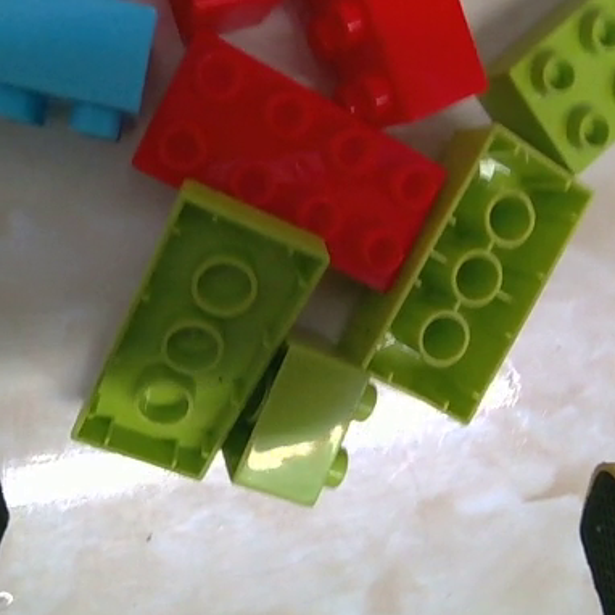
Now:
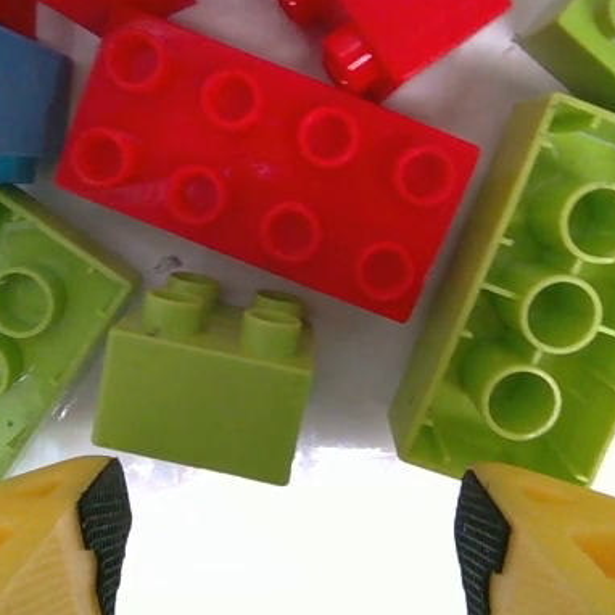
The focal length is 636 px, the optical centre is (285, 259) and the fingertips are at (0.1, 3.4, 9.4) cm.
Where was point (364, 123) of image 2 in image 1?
[376, 144]
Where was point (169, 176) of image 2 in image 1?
[236, 167]
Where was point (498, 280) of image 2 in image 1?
[439, 250]
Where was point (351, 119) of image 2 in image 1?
[368, 141]
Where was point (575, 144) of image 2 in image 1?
[501, 163]
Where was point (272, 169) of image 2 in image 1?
[311, 171]
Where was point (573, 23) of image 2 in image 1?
[518, 78]
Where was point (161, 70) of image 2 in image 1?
[238, 86]
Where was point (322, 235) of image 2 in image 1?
[342, 223]
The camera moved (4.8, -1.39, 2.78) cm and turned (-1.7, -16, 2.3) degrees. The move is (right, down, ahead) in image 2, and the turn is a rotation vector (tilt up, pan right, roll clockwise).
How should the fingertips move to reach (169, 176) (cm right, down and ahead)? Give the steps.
Same point in image 1: (236, 167)
Lens distortion: small
Corrected for the turn = (236, 167) rotated by (1.7, 16, -2.3) degrees = (411, 144)
Disparity in x = 411 - 169 = 242 px
Pixels from centre = 411 - 285 = 126 px
Depth = (focal length * move right - pixels from centre * move ahead) / disparity = (636 * 4.8 - 126 * 2.78) / 242 = (3052.8 - 350.28) / 242 = 2702.52 / 242 = 11.2 cm
Right of the camera = (x - centre x) * depth / focal length = (169 - 285) * 11.2 / 636 = -2.0 cm
Down from the camera = (y - centre y) * depth / focal length = (176 - 259) * 11.2 / 636 = -1.5 cm
From the fingertips = (right, down, depth) - fingertips = (-2.0, -1.5, 11.2) - (0.1, 3.4, 9.4) = (-2.1, -4.9, 1.8) cm
Would the fingertips close on that exact spot? no
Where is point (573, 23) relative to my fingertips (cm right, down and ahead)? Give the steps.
Same point in image 1: (518, 78)
Lens distortion: small
Corrected for the turn = (518, 78) rotated by (1.7, 16, -2.3) degrees = (743, 11)
Disparity in x = 743 - 573 = 170 px
Pixels from centre = 743 - 285 = 458 px
Depth = (focal length * move right - pixels from centre * move ahead) / disparity = (636 * 4.8 - 458 * 2.78) / 170 = (3052.8 - 1273.24) / 170 = 1779.56 / 170 = 10.5 cm
Right of the camera = (x - centre x) * depth / focal length = (573 - 285) * 10.5 / 636 = 4.8 cm
Down from the camera = (y - centre y) * depth / focal length = (23 - 259) * 10.5 / 636 = -3.9 cm
From the fingertips = (right, down, depth) - fingertips = (4.8, -3.9, 10.5) - (0.1, 3.4, 9.4) = (4.7, -7.3, 1.1) cm
Would the fingertips close on that exact spot? no
